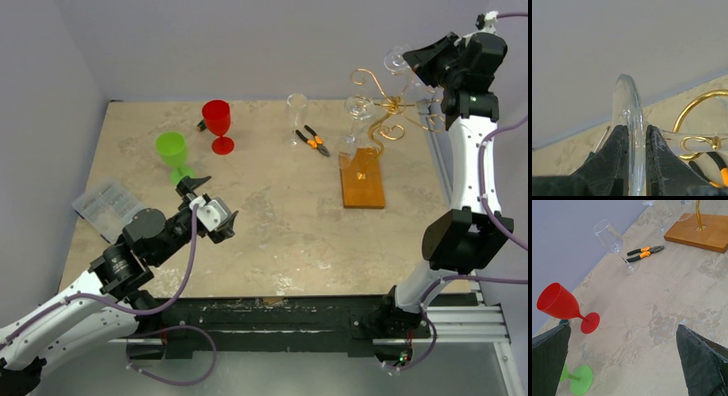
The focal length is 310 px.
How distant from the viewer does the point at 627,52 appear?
540 millimetres

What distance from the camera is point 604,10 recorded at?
1.438 ft

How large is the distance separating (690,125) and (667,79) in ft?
0.332

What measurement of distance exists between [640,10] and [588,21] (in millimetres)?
80

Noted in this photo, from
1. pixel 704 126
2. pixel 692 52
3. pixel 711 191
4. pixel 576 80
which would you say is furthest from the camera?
pixel 576 80

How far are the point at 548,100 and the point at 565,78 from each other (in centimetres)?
11.4

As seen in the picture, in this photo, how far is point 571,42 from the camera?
1.667 ft

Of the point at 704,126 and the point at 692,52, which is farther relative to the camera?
the point at 704,126

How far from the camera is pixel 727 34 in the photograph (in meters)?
0.491

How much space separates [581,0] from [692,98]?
1.034ft

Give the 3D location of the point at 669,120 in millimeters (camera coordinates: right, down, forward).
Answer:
(83, 46, 655)

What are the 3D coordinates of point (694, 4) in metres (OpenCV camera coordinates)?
(0.091, -0.132, 0.429)

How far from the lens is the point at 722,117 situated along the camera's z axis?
0.563 m

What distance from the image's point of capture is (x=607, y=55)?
0.546 metres

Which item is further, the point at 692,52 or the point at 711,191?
the point at 692,52

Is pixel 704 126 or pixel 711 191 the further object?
pixel 704 126

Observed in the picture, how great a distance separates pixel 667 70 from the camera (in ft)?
1.944

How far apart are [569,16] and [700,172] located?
1.130 feet

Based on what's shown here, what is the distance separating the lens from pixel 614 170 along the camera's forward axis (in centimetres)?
9.0

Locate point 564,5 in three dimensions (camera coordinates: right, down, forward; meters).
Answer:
(-0.091, -0.128, 0.425)

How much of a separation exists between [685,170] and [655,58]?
477mm

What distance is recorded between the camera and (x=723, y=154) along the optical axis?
1.758ft

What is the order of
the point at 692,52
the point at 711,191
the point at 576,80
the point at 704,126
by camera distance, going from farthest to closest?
the point at 576,80
the point at 704,126
the point at 692,52
the point at 711,191
